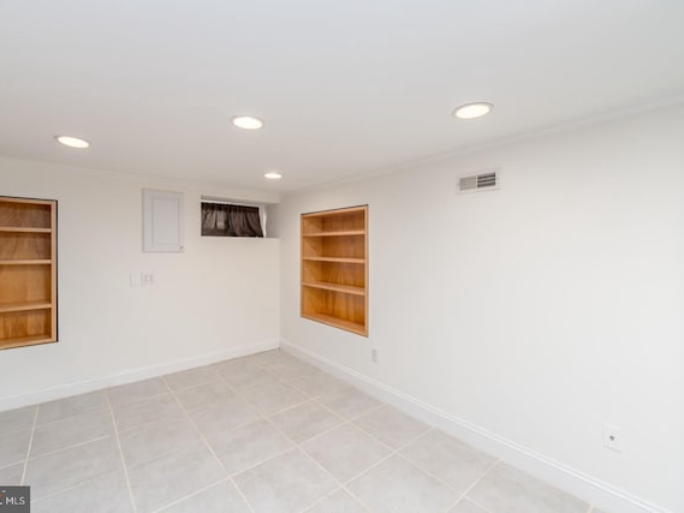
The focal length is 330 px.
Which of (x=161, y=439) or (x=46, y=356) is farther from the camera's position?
(x=46, y=356)

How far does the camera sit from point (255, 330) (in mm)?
4424

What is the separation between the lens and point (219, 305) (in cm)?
409

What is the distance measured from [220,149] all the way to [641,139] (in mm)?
2630

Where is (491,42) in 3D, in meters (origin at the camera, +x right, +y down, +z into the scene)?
(0.55, -0.79, 1.23)

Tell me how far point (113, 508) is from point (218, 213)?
322cm

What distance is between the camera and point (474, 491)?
2.01m

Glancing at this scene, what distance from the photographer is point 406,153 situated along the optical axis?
2608 millimetres

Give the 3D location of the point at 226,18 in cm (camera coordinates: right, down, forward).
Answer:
(-38, -79, 107)

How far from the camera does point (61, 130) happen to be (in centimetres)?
207

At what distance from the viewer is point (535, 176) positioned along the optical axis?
85.6 inches

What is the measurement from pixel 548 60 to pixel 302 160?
6.14 ft

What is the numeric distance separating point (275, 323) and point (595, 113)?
405 centimetres

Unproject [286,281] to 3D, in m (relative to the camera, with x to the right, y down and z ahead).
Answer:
(-0.78, 0.35, 4.54)

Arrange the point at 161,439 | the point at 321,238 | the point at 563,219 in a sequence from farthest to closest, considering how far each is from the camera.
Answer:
the point at 321,238 → the point at 161,439 → the point at 563,219

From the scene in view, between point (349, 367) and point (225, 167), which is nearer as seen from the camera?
point (225, 167)

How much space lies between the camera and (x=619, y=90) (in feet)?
5.33

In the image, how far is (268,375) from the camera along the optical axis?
3.69 meters

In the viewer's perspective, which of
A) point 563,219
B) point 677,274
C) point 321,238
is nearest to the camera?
point 677,274

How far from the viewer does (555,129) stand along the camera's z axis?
2.06 meters

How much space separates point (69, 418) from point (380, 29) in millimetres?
3598

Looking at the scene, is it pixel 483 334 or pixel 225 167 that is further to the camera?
pixel 225 167

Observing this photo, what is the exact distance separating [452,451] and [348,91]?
8.18ft
